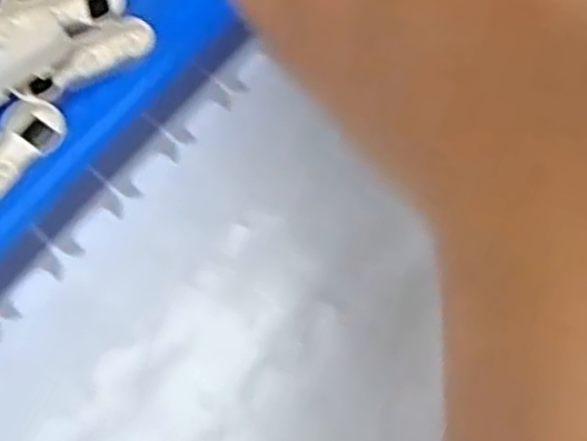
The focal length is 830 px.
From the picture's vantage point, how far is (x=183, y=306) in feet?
0.895

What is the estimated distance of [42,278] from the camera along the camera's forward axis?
0.273m

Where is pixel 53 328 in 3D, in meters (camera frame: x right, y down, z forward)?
(-0.076, 0.033, 0.271)

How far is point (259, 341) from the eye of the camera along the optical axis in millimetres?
271

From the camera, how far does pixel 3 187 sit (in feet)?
0.900

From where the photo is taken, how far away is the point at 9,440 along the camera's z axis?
0.866 feet

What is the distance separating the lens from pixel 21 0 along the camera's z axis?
0.935 feet

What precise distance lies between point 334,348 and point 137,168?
88 millimetres

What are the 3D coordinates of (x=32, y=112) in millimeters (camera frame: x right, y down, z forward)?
(-89, -37, 281)

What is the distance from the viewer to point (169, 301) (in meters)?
0.273

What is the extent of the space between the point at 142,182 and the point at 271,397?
0.266ft

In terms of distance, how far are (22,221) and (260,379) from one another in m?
0.092

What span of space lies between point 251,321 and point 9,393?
0.077m

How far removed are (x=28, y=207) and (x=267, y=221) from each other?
7.9 cm

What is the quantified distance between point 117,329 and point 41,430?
1.43 inches

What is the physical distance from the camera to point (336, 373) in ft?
0.887

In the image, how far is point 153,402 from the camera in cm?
26.7

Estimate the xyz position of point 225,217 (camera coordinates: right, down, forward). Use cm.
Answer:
(-2.3, -0.2, 27.9)
